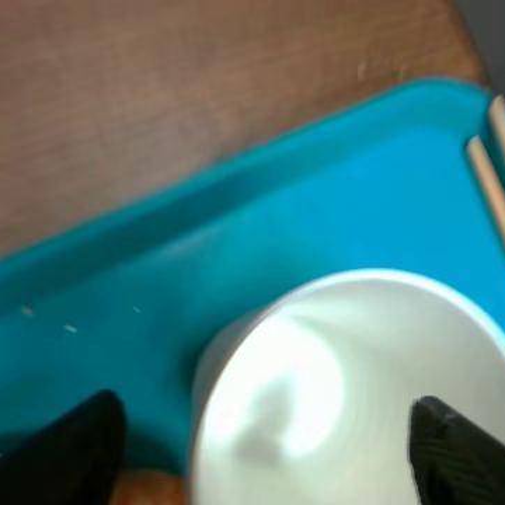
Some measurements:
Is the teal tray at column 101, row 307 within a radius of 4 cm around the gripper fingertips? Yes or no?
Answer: No.
